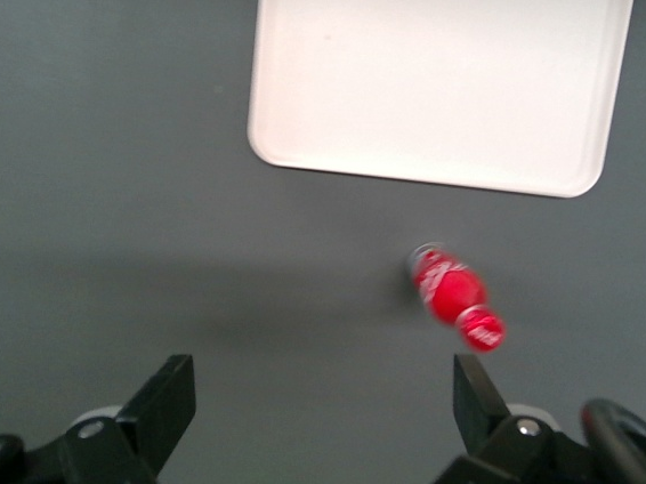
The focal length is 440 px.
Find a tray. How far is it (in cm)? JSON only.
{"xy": [444, 62], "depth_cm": 46.0}
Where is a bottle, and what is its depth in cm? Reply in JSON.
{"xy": [455, 301], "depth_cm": 35.0}
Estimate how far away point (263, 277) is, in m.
0.48
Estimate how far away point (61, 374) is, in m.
0.49
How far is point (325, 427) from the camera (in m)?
0.51
